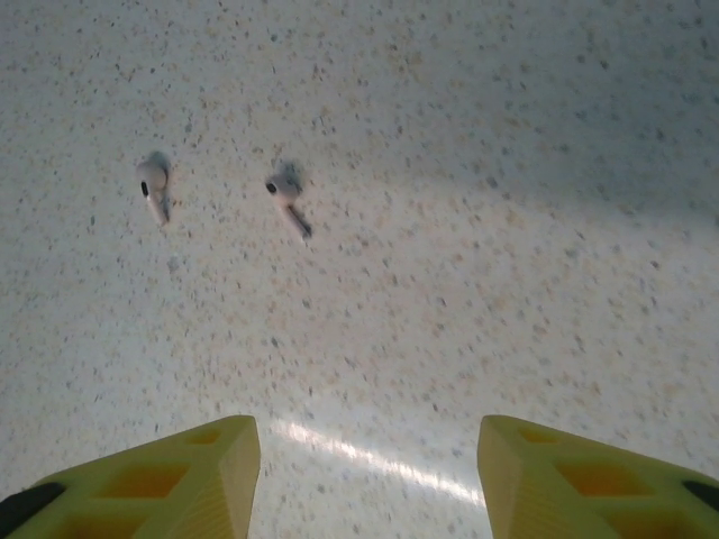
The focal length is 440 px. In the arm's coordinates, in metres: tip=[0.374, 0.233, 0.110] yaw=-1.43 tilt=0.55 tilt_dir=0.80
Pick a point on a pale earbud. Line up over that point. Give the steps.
Pale earbud: pixel (153, 176)
Spot straight below the gripper: (447, 348)
Offset right in the picture ≈ -0.146 m
Offset up in the picture ≈ 0.080 m
Picture right, in the arm's axes = (cos(yaw), sin(yaw)) = (cos(-1.43), sin(-1.43)) = (0.140, -0.990)
Picture up, in the arm's axes = (-sin(yaw), cos(yaw)) = (0.990, 0.140)
Move = offset right × picture right + offset up × picture up = -0.146 × (0.140, -0.990) + 0.080 × (0.990, 0.140) = (0.059, 0.156) m
New position = tip + move = (0.374, 0.233) + (0.059, 0.156) = (0.433, 0.389) m
Length of the move = √(0.059² + 0.156²) = 0.167 m
Lined up to begin with (within 0.02 m)? 0.167 ≥ 0.02, so no
